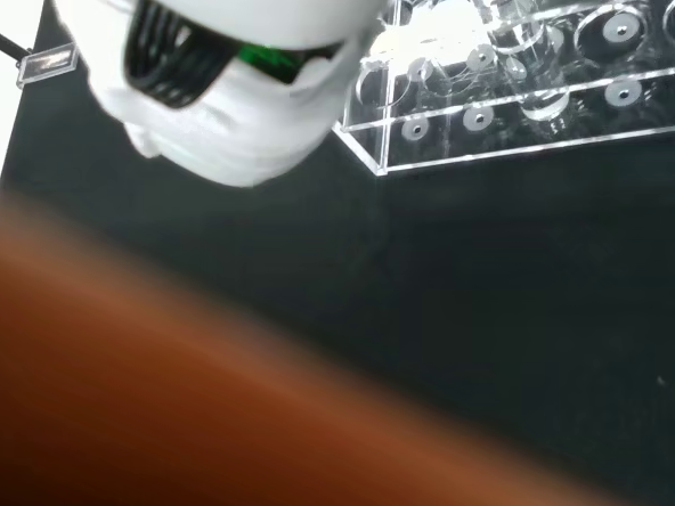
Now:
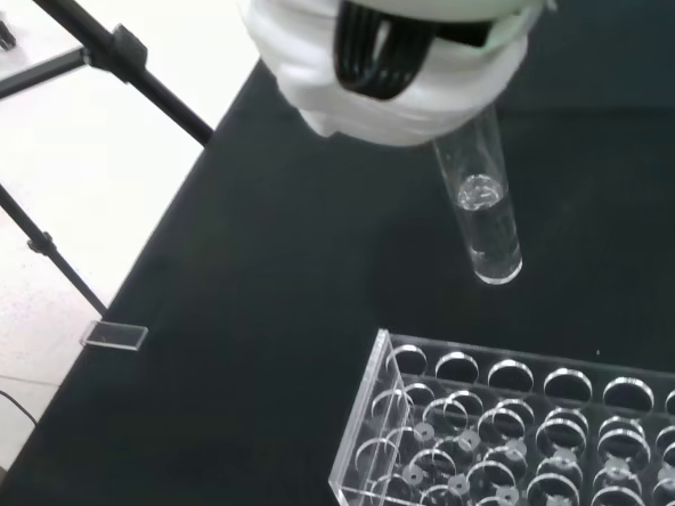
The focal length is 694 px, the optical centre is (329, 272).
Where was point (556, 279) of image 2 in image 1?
out of view
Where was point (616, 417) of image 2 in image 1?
out of view
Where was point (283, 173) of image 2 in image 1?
out of view
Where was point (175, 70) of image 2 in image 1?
out of view
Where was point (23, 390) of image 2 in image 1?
hidden
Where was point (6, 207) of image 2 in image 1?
out of view
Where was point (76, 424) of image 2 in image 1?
[36, 166]
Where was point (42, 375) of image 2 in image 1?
hidden
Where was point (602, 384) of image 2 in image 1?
out of view
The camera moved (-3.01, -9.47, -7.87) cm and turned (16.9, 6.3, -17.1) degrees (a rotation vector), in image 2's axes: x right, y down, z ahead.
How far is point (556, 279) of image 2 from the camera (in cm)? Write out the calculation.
In image 1: out of view, so can't triangulate
Depth by eye ≈ 43.4 cm
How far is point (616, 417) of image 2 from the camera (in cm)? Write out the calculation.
In image 1: out of view, so can't triangulate
Depth by eye ≈ 36.5 cm
